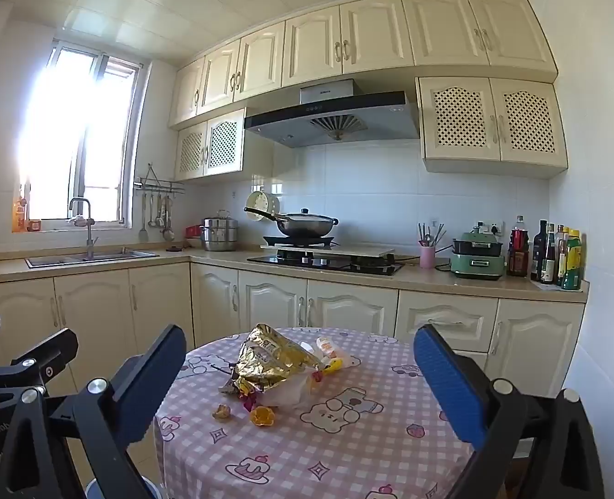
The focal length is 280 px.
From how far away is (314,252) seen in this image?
137.9cm

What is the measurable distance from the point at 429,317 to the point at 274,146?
157.1 cm

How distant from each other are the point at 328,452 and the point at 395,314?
0.84m

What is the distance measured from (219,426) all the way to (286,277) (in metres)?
0.98

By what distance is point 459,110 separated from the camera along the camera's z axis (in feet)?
3.63

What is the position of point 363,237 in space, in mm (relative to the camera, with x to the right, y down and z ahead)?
(344, -75, 1697)

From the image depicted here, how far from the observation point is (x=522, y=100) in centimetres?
92.8

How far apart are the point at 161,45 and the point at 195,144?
902 millimetres

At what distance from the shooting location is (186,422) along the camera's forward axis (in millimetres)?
331

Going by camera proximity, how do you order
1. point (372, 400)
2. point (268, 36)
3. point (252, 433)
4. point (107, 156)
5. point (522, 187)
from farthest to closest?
point (107, 156), point (268, 36), point (522, 187), point (372, 400), point (252, 433)

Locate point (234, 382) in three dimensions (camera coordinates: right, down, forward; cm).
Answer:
(-11.1, 20.8, 39.8)

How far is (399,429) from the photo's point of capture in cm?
33.3

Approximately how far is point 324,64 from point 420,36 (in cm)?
54.2

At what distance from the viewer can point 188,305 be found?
5.317ft

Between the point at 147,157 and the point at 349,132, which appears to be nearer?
the point at 349,132

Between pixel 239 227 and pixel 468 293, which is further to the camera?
pixel 239 227

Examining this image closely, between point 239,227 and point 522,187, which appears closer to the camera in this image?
point 522,187

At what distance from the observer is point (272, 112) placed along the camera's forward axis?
1384mm

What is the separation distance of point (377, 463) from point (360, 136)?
163.8 centimetres

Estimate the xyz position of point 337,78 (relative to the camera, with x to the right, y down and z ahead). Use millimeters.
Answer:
(167, -894, 1288)

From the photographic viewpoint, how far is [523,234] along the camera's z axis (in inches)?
42.44

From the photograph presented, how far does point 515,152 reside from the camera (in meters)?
1.00

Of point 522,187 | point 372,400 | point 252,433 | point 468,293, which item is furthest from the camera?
point 522,187
